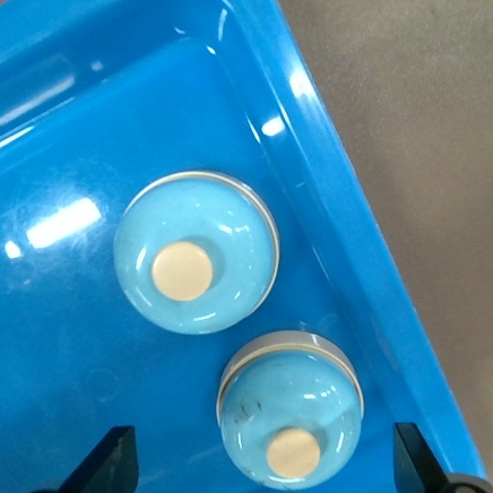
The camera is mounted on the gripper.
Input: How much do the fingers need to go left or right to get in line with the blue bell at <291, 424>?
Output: 1.0 cm to the right
